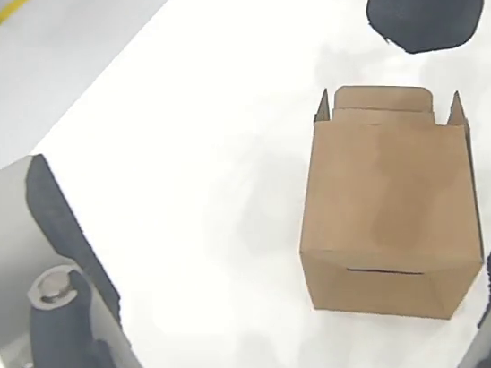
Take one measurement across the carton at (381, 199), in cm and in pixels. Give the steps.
Physical size ~ 8.2 cm
Edges: (305, 193), (477, 207)
Size in pixels = sqrt((477 - 305)**2 + (207 - 193)**2) = 173 px
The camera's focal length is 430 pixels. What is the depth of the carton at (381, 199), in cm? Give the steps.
Distance from the camera = focal length * physical size / size in pixels = 430 * 8.2 / 173 = 20.4 cm
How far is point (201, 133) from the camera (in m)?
0.355
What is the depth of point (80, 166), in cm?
34.6
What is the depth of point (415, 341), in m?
0.242
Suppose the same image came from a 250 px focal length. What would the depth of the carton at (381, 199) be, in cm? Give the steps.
Distance from the camera = focal length * physical size / size in pixels = 250 * 8.2 / 173 = 11.8 cm
